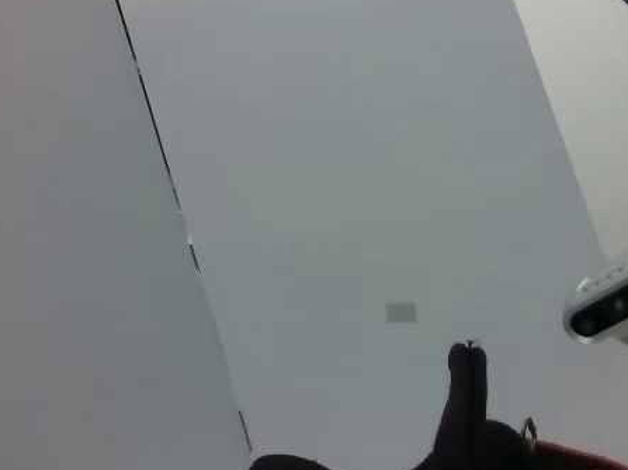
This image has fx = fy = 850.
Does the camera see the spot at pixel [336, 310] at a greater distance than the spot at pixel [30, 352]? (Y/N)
Y
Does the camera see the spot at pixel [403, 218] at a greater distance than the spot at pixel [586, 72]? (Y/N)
N
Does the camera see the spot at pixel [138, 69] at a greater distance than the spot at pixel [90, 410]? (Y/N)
Y
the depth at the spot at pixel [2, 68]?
0.728 metres
